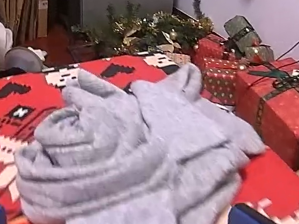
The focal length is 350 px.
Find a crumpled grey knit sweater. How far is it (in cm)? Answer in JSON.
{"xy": [125, 171], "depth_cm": 21.6}
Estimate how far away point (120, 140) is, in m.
0.24
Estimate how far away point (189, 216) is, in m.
0.23
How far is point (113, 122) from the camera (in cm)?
24.4
